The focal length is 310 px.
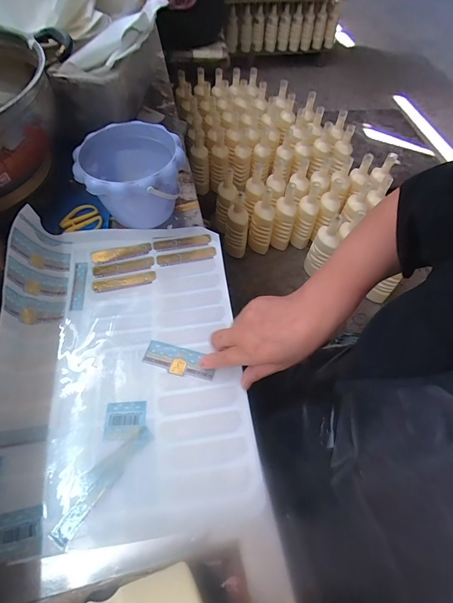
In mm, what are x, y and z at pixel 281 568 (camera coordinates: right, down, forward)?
(53, 258, 302)

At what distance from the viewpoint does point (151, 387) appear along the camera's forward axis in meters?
0.39

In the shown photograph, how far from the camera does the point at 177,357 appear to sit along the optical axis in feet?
1.35

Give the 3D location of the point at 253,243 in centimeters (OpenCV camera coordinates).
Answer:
(10.4, -22.4, 119.9)

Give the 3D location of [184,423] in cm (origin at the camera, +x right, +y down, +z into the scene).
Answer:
(-5.0, 14.5, 37.1)

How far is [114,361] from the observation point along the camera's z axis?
409mm

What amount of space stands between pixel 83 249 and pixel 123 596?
43.2 cm

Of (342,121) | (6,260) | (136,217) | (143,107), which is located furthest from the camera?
(342,121)

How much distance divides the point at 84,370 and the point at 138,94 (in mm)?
614

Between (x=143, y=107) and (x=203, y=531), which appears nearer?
(x=203, y=531)

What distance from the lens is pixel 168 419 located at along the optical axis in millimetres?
372

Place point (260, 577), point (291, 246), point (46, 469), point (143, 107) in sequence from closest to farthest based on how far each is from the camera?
point (260, 577)
point (46, 469)
point (143, 107)
point (291, 246)

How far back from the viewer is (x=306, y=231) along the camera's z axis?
1167 mm

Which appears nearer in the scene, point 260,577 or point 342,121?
point 260,577

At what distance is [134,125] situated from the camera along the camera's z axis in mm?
490

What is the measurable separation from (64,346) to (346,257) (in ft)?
1.23

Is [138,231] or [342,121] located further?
[342,121]

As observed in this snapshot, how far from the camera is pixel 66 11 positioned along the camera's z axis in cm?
51.9

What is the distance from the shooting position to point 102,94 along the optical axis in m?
0.55

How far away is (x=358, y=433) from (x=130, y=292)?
13.96 inches

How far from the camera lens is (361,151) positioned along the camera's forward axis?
1796mm

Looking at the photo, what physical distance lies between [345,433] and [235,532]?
172 mm

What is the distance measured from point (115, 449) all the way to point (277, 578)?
0.21 meters
